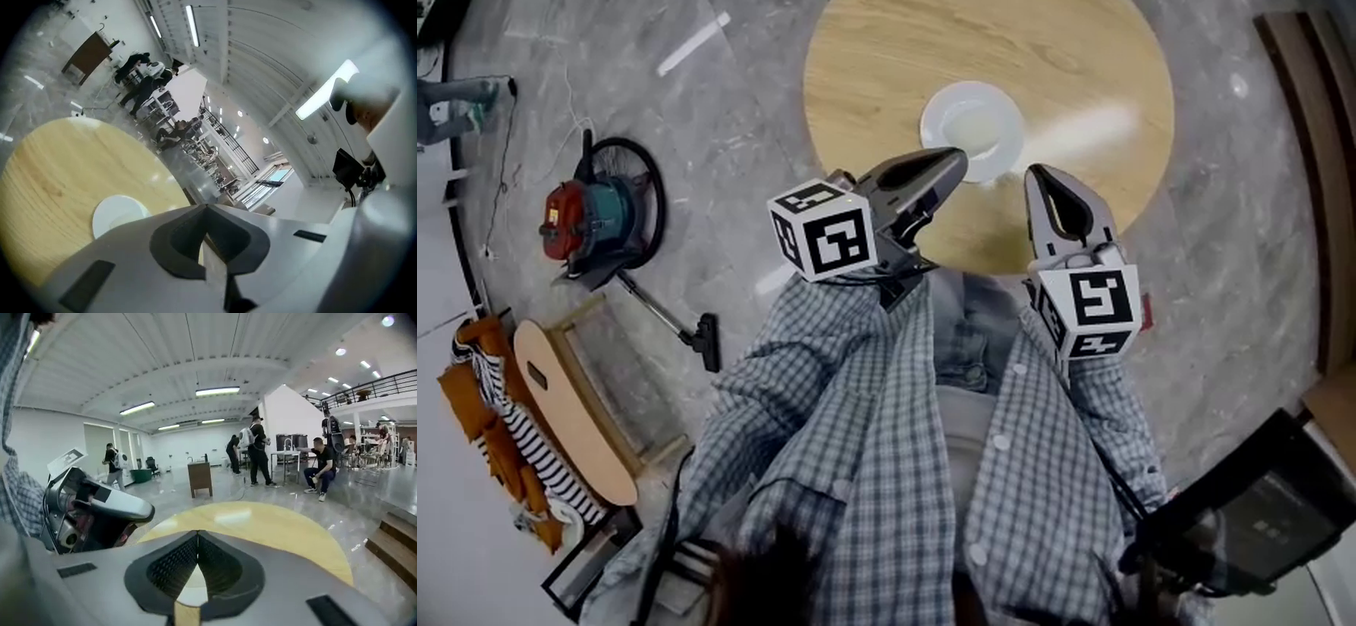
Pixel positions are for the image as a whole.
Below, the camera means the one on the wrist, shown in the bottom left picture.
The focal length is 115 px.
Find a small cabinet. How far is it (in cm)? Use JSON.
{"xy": [199, 479], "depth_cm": 236.0}
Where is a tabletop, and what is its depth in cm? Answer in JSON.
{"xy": [282, 525], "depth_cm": 29.9}
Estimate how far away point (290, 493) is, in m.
1.918
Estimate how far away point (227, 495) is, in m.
2.388
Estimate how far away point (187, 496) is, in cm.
268.2
